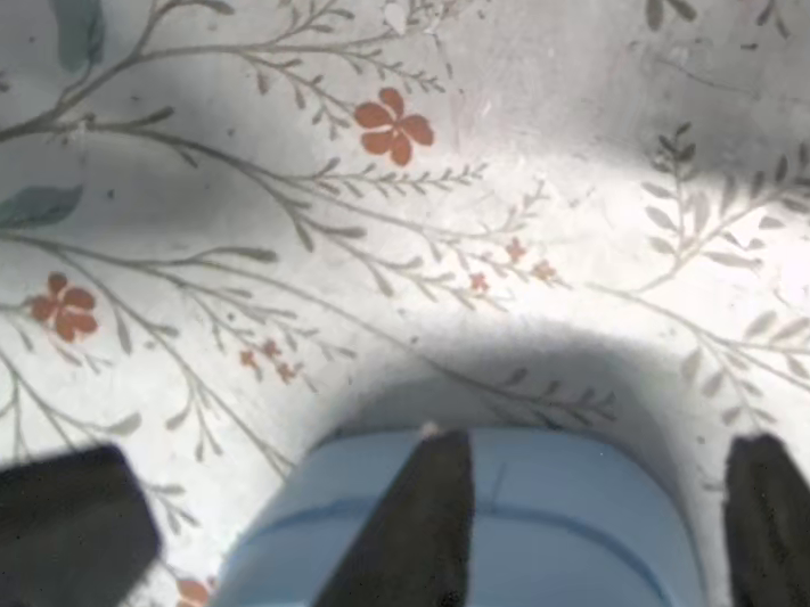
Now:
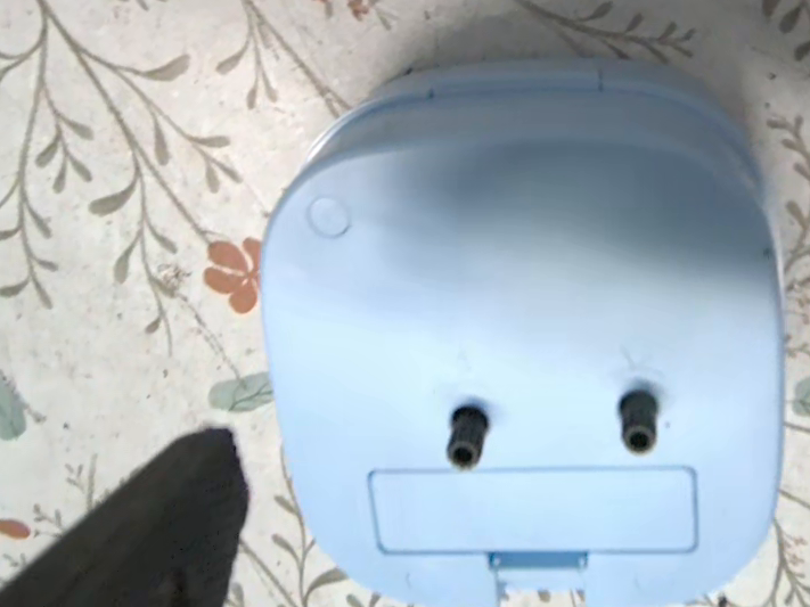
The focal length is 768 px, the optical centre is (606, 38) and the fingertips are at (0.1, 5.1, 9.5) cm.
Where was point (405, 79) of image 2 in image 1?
[332, 448]
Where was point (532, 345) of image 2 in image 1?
out of view
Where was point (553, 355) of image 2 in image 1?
out of view
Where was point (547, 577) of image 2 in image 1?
out of view
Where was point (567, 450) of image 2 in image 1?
out of view
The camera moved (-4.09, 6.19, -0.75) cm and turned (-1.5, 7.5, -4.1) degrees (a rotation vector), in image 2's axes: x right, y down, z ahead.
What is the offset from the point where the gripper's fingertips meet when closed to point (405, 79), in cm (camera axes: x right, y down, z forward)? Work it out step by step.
Match in image 1: (332, 448)
Lens distortion: small
With the camera's turn undone = (332, 448) rotated by (1.5, -7.5, 4.1) degrees = (187, 421)
Disparity in y = 421 - 79 = 342 px
Pixels from centre = 421 - 38 = 383 px
Depth = (focal length * move down - pixels from centre * move ahead) / disparity = (768 * 6.19 - 383 * (-0.75)) / 342 = (4753.92 - (-287.25)) / 342 = 5041.17 / 342 = 14.7 cm
Right of the camera = (x - centre x) * depth / focal length = (405 - 606) * 14.7 / 768 = -3.8 cm
Down from the camera = (y - centre y) * depth / focal length = (79 - 38) * 14.7 / 768 = 0.8 cm
Offset = (right, down, depth) - fingertips = (-3.8, 0.8, 14.7) - (0.1, 5.1, 9.5) = (-3.9, -4.3, 5.2) cm
Between the fingers? no
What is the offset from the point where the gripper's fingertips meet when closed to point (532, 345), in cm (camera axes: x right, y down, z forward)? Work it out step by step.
Match in image 1: out of view, so can't triangulate
Depth by eye: about 13.0 cm
Right of the camera: about -1.3 cm
Down from the camera: about 4.9 cm
Offset = (right, down, depth) - fingertips = (-1.3, 4.9, 13.0) - (0.1, 5.1, 9.5) = (-1.4, -0.2, 3.5) cm
Between the fingers? no
